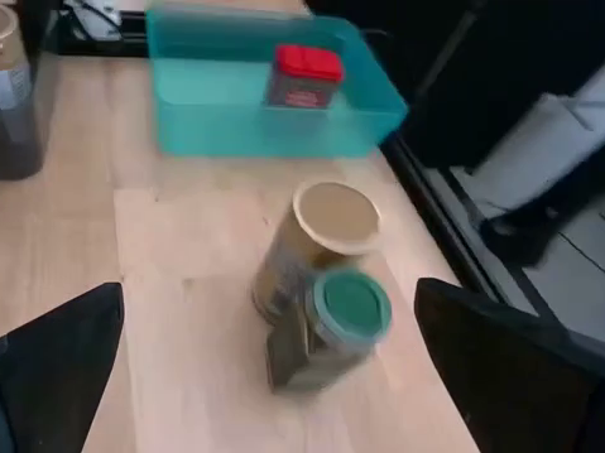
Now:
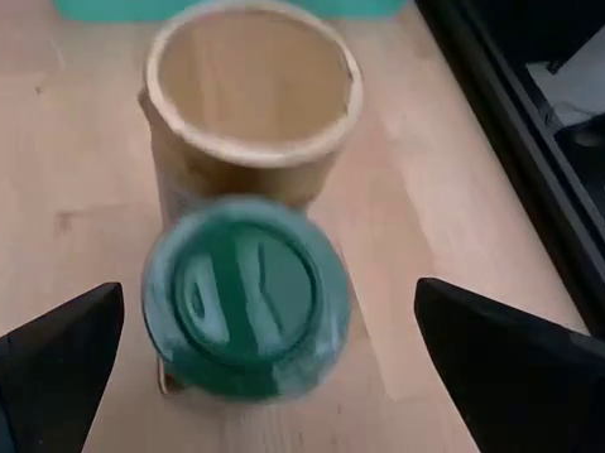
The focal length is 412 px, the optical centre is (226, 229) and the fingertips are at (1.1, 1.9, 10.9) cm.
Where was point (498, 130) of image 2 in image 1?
[434, 226]
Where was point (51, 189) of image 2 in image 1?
[175, 264]
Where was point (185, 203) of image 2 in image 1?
[300, 272]
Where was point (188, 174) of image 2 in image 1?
[312, 257]
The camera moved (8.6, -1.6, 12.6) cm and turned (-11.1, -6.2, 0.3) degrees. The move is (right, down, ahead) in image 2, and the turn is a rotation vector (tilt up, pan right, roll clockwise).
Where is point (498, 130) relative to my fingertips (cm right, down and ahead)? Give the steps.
Same point in image 1: (434, 226)
Lens distortion: small, but the shift is too small to rely on once the turn is undone
Depth by eye ≈ 24.5 cm
Right of the camera ≈ 16.4 cm
Down from the camera ≈ -6.0 cm
From the fingertips = (right, down, depth) − fingertips = (16.4, -6.0, 24.5) − (1.1, 1.9, 10.9) = (15.3, -7.9, 13.6) cm
If I closed now, would that point be between the fingertips? no
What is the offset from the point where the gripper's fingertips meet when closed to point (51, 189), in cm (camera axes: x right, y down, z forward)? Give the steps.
Same point in image 1: (175, 264)
Lens distortion: small
Without the rotation = (175, 264) rotated by (11.1, 6.2, -0.3) degrees = (220, 184)
Disparity in x = 220 − 51 = 169 px
Pixels from centre = 220 − 226 = -6 px
Depth = (focal length × move right − pixels from centre × move ahead) / disparity = (412 × 8.6 − (-6) × 12.6) / 169 = (3543.2 − (-75.6)) / 169 = 3618.8 / 169 = 21.4 cm
Right of the camera = (x − centre x) × depth / focal length = (51 − 226) × 21.4 / 412 = -9.1 cm
Down from the camera = (y − centre y) × depth / focal length = (189 − 229) × 21.4 / 412 = -2.1 cm
From the fingertips = (right, down, depth) − fingertips = (-9.1, -2.1, 21.4) − (1.1, 1.9, 10.9) = (-10.2, -4.0, 10.5) cm
If I closed now, would that point be between the fingertips? no
